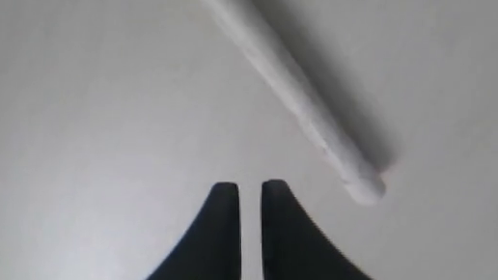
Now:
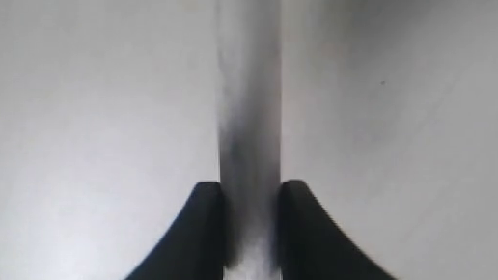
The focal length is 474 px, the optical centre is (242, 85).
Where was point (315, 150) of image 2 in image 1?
[294, 126]
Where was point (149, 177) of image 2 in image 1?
[163, 165]
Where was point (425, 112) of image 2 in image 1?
[374, 85]
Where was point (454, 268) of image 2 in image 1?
[421, 215]
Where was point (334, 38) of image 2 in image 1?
[296, 34]
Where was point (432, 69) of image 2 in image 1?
[374, 50]
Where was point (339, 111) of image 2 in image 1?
[308, 92]
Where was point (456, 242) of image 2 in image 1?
[418, 192]
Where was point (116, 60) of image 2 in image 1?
[129, 71]
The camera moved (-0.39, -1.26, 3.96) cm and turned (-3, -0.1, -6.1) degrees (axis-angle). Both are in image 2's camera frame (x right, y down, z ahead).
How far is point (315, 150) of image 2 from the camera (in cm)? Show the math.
In image 1: (294, 126)
Lens distortion: small
With the camera's turn undone = (294, 126) rotated by (3, 0.1, 6.1) degrees = (291, 106)
Shift in y = 106 − 150 = -44 px
Pixels from centre = 106 − 85 = 21 px
Depth = (focal length × move down − pixels from centre × move ahead) ÷ shift = (474 × (-1.26) − 21 × 3.96) ÷ (-44) = (-597.24 − 83.16) ÷ (-44) = -680.4 ÷ (-44) = 15.5 cm
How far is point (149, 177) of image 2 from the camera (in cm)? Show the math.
In image 1: (163, 165)
Lens distortion: small
With the camera's turn undone = (163, 165) rotated by (3, 0.1, 6.1) degrees = (158, 131)
Shift in y = 131 − 177 = -46 px
Pixels from centre = 131 − 85 = 46 px
Depth = (focal length × move down − pixels from centre × move ahead) ÷ shift = (474 × (-1.26) − 46 × 3.96) ÷ (-46) = (-597.24 − 182.16) ÷ (-46) = -779.4 ÷ (-46) = 16.9 cm
